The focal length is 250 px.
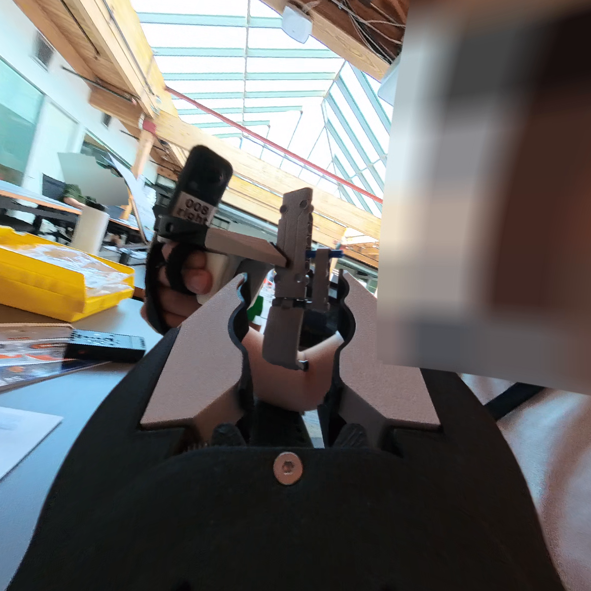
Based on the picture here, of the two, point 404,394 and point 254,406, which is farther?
point 254,406

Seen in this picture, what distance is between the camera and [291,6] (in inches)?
75.65

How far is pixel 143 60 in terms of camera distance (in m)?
4.678

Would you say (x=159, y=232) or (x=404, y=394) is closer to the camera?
(x=404, y=394)

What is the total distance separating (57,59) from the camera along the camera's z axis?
14.628ft

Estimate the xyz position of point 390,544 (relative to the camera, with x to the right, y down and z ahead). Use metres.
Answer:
(0.016, 0.041, 0.041)

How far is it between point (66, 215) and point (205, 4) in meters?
4.370

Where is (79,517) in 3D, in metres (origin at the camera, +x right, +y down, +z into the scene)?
(-0.041, 0.042, 0.047)

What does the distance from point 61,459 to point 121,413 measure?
27.3 centimetres

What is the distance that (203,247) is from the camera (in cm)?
18.8

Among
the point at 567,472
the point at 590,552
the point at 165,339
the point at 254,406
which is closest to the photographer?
the point at 165,339

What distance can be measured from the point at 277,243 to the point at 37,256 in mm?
625

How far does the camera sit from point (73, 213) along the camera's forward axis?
101.85 inches

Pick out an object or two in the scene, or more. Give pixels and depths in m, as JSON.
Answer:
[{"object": "small black box", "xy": [105, 343], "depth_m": 0.403}, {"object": "white paper", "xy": [22, 438], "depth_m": 0.237}]

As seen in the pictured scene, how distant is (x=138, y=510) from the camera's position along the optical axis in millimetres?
45

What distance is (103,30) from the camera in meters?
3.556

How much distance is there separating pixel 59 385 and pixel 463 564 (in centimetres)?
43.7

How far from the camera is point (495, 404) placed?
0.760 feet
